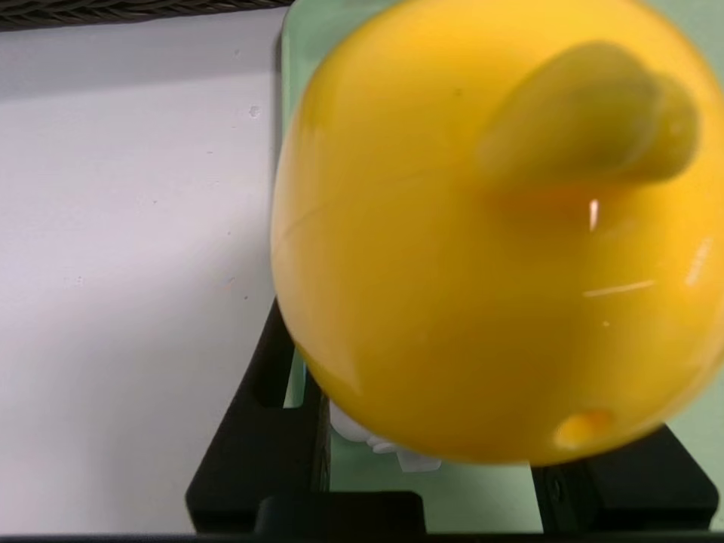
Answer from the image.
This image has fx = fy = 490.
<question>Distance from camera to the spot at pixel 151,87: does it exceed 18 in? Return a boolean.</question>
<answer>False</answer>
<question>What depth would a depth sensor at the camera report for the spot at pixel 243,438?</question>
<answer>~3.0 in</answer>
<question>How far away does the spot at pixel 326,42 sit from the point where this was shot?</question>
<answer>~8.9 in</answer>
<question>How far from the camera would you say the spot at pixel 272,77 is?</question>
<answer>~8.7 in</answer>
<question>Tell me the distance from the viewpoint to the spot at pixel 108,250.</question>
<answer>~7.0 in</answer>
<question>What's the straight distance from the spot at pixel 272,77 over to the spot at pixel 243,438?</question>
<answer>~7.3 in</answer>
